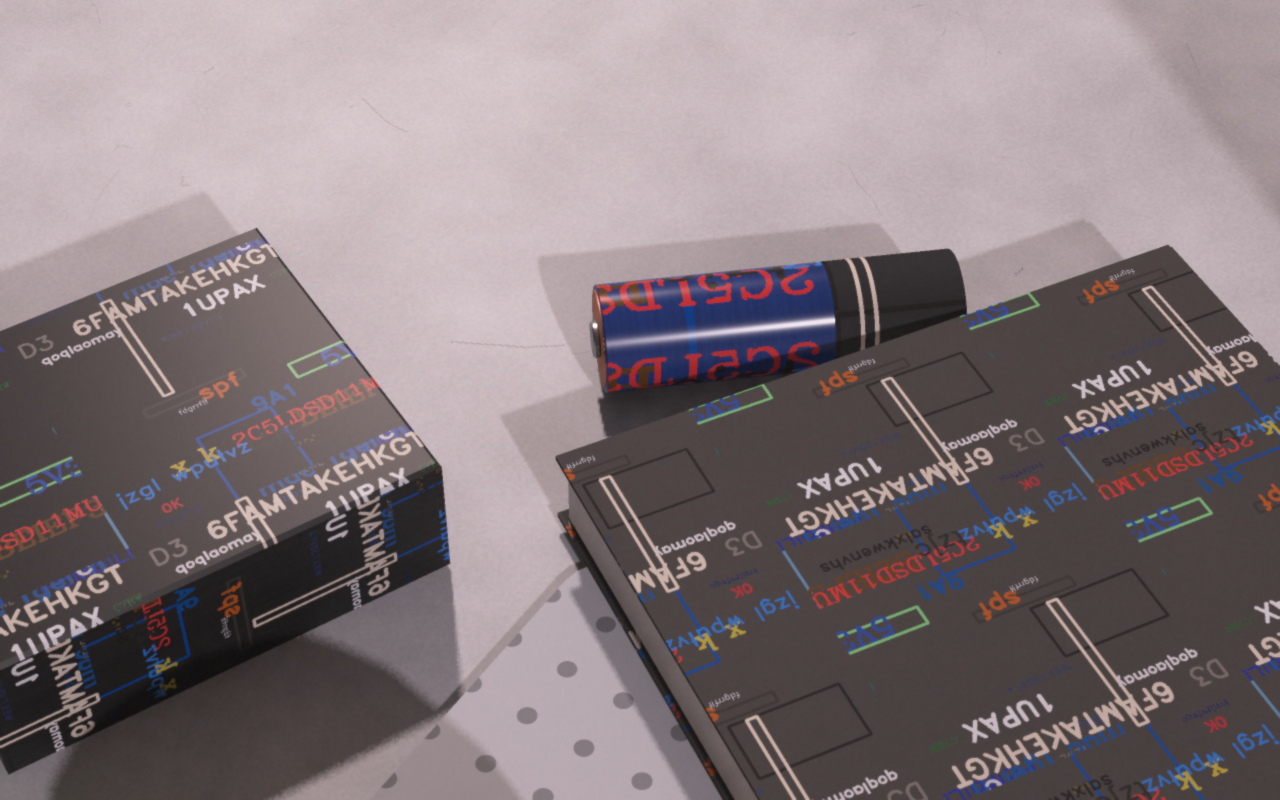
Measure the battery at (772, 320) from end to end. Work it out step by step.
Physical size ≈ 7.2 cm
Opposite edges: (590, 339), (965, 300)
Size in pixels = √((965 − 590)² + (339 − 300)²) = 377 px
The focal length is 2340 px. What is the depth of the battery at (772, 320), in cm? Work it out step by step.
Distance = focal length × physical size / size in pixels = 2340 × 7.2 / 377 = 44.7 cm
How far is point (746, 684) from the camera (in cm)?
38.4
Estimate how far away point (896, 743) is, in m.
0.376
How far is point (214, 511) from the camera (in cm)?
39.7
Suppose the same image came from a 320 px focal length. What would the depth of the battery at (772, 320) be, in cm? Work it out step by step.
Distance = focal length × physical size / size in pixels = 320 × 7.2 / 377 = 6.1 cm
